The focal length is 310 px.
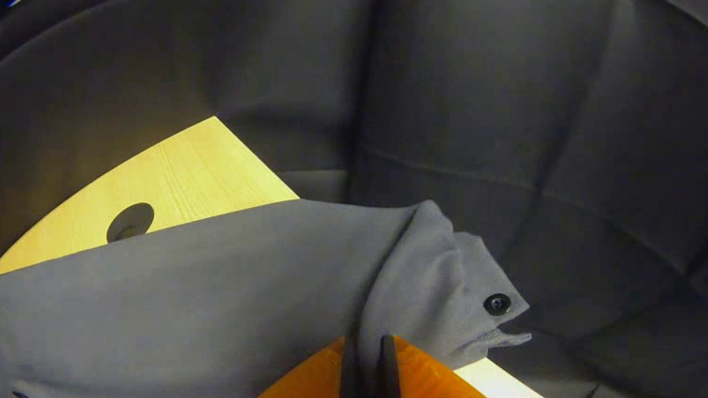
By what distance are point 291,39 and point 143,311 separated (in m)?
0.369

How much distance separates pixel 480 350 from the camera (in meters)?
0.136

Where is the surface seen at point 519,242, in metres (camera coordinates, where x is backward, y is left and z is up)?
(-0.422, -0.265, -0.077)

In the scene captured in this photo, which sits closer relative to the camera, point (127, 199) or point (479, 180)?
point (127, 199)

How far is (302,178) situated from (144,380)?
1.391ft

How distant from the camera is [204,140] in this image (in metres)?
0.323

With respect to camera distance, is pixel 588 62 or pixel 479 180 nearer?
pixel 588 62

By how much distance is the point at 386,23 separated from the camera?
1.075ft

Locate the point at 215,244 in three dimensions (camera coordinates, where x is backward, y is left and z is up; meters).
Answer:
(-0.194, 0.099, -0.036)

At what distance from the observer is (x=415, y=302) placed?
15.7cm

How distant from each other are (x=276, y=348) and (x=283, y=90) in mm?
360

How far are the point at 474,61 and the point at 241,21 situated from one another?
0.279 m

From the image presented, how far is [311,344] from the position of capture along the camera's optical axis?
0.487 feet

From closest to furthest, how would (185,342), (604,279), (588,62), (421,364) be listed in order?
(421,364)
(185,342)
(588,62)
(604,279)

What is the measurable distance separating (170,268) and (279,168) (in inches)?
12.81

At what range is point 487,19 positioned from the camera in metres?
0.262

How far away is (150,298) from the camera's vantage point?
15.8 centimetres

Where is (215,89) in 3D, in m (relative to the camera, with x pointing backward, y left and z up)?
(-0.327, 0.176, 0.159)

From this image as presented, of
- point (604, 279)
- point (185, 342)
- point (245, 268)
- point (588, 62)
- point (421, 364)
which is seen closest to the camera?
point (421, 364)

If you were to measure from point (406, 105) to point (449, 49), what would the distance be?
0.357 ft

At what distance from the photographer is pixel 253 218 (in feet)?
0.696

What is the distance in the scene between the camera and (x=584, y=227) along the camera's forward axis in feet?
1.135

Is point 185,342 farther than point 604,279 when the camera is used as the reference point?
No
